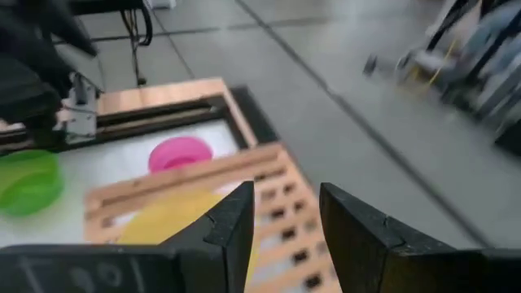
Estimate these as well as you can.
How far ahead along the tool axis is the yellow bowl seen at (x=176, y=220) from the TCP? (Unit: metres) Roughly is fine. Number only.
0.12
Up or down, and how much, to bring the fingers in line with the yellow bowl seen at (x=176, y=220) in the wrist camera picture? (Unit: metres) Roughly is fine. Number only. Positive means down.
+0.10
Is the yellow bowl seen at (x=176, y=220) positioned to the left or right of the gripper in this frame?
left
